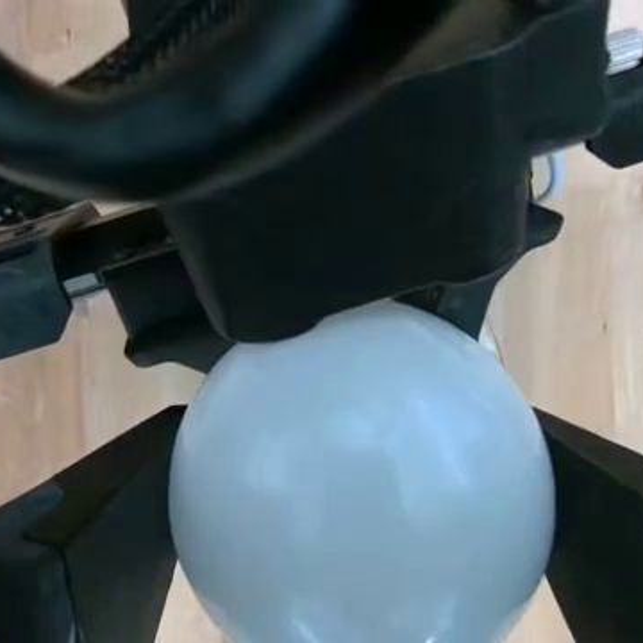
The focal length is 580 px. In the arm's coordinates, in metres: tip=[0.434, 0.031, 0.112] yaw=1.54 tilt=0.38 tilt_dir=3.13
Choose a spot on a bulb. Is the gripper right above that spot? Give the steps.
Bulb: pixel (363, 474)
Where the gripper would land: (356, 424)
Offset right in the picture ≈ -0.002 m
Offset up in the picture ≈ -0.002 m
Picture right, in the arm's axes = (cos(yaw), sin(yaw)) = (cos(1.54), sin(1.54)) = (0.031, 1.000)
Picture up, in the arm's axes = (-sin(yaw), cos(yaw)) = (-1.000, 0.031)
Move = offset right · picture right + offset up · picture up = -0.002 · (0.031, 1.000) + (-0.002) · (-1.000, 0.031) = (0.002, -0.002) m
Goal = tip + move = (0.434, 0.031) + (0.002, -0.002) = (0.436, 0.029) m
Length of the move = √(0.002² + (-0.002)²) = 0.003 m
Lined up (within 0.02 m)? 0.003 < 0.02, so yes
